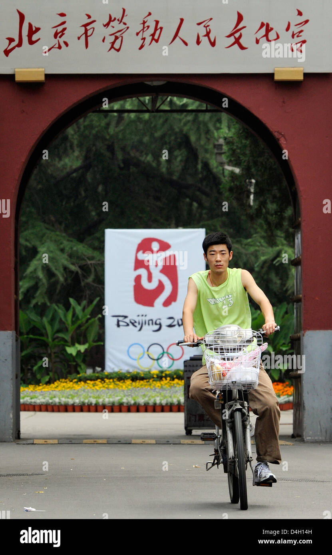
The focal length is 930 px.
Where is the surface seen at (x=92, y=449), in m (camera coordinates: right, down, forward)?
(-0.81, 1.91, 10.27)

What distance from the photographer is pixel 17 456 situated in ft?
31.4

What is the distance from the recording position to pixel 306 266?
440 inches

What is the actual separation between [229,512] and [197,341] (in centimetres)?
112

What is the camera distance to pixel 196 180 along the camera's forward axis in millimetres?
31062

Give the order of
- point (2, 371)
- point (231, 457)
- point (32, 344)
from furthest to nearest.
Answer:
point (32, 344)
point (2, 371)
point (231, 457)

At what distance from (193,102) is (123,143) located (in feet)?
8.98

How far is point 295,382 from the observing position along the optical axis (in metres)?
11.9

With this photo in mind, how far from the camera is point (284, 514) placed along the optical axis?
588 centimetres

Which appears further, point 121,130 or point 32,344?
point 121,130

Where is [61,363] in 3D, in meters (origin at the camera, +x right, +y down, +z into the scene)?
(-2.64, 2.16, 23.38)

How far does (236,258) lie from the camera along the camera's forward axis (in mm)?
29016

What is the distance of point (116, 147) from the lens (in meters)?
30.0

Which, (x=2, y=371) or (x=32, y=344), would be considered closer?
(x=2, y=371)

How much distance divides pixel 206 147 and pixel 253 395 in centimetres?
2411

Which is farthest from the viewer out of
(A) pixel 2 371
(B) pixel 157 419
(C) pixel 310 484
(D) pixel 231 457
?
(B) pixel 157 419

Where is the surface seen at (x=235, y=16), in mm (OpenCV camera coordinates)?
(836, -3145, 11156)

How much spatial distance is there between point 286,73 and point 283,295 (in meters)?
18.0

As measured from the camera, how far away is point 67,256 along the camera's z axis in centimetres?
2797

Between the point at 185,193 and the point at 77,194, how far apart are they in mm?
3632

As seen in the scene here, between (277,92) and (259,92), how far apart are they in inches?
9.0

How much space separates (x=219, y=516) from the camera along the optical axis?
5.77 meters

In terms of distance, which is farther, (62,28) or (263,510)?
(62,28)
